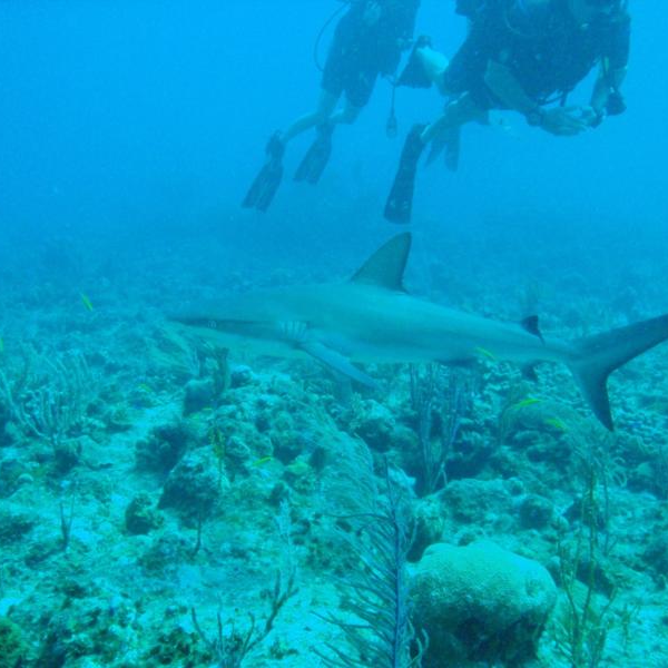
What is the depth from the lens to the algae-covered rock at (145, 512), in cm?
355.1
